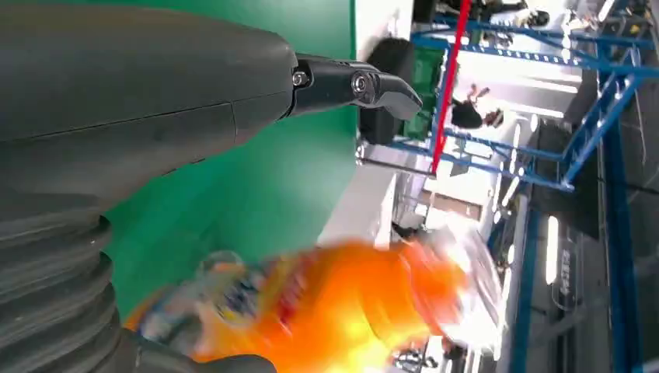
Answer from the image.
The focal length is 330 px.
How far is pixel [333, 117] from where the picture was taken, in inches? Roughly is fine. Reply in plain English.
The depth of pixel [333, 117] is 30 inches.
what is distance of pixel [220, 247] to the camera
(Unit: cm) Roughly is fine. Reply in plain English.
Measured from the camera, pixel [220, 247] is 48 centimetres away.
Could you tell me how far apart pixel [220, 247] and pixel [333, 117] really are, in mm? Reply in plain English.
Measured in 3D, the distance from pixel [220, 247] to pixel [333, 117] is 409 millimetres.
